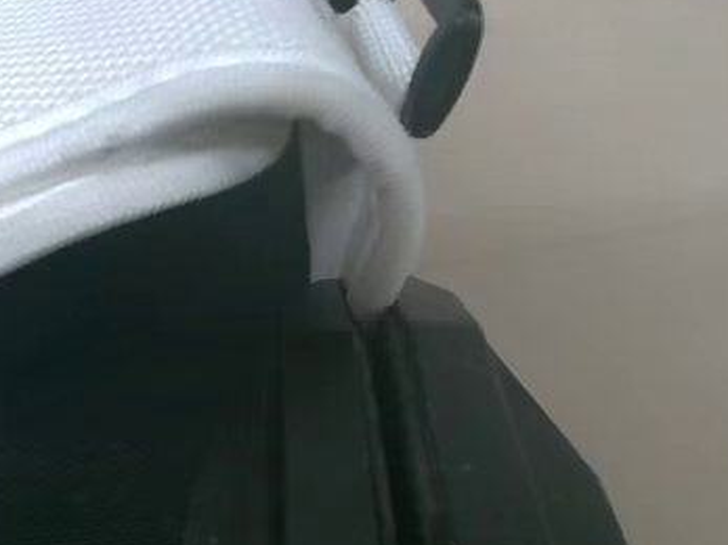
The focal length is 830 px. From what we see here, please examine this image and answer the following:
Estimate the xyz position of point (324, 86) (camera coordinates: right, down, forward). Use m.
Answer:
(-0.003, -0.016, 0.070)

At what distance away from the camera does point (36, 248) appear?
7.0 centimetres

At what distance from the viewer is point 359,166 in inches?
3.09

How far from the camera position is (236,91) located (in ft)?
0.23

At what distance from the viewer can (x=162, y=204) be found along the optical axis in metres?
0.07

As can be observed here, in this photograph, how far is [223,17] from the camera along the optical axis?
0.254 feet

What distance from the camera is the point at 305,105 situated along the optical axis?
0.07m

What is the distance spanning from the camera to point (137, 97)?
2.71 inches

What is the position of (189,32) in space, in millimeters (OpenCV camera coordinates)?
(-16, -22, 75)

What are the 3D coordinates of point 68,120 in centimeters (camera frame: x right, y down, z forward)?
(-2.5, -1.3, 6.9)

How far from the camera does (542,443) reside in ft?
0.22

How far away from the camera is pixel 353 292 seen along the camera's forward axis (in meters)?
0.08

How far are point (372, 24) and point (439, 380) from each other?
0.05m

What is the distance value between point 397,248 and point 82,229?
29 mm
